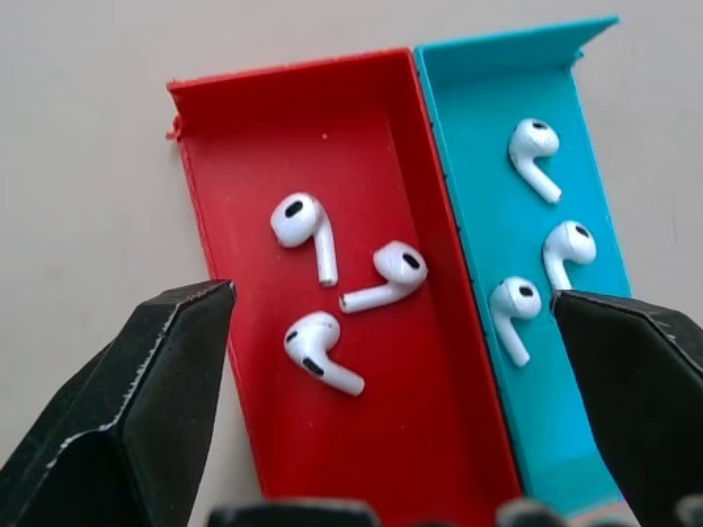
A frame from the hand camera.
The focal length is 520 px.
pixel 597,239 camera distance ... 19.0 centimeters
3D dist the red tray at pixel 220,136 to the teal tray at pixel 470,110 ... 8.9 centimeters
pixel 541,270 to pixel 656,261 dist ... 5.0 centimeters
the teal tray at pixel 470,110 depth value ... 18.7 centimeters
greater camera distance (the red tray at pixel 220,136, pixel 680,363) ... the red tray at pixel 220,136
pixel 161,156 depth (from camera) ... 17.0 centimeters
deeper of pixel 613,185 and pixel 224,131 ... pixel 613,185
